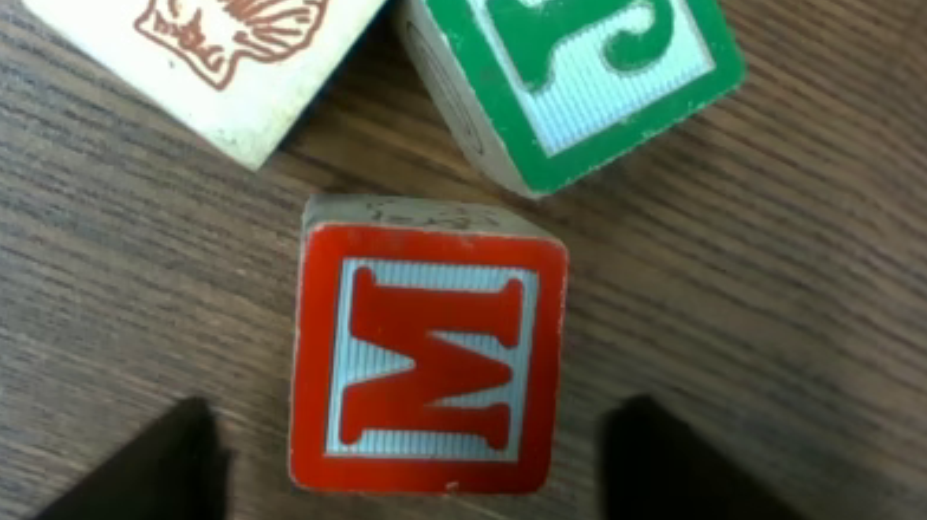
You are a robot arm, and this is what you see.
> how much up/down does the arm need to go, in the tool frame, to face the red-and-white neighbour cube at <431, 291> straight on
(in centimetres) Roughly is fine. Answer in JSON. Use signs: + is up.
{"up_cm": 2}
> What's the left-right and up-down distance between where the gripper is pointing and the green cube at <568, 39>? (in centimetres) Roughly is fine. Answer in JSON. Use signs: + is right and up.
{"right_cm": 2, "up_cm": 5}
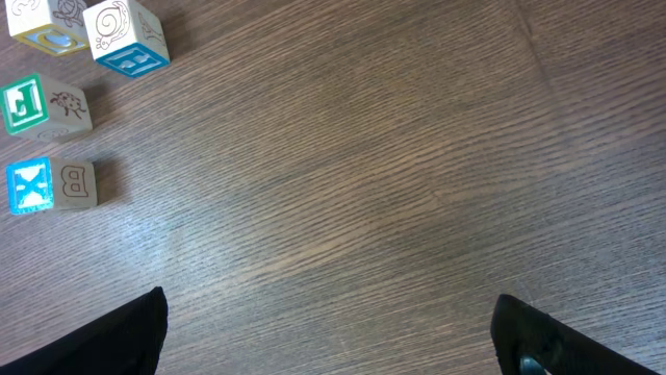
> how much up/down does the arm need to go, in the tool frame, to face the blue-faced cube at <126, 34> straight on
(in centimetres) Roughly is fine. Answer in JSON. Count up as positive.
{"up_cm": 7}
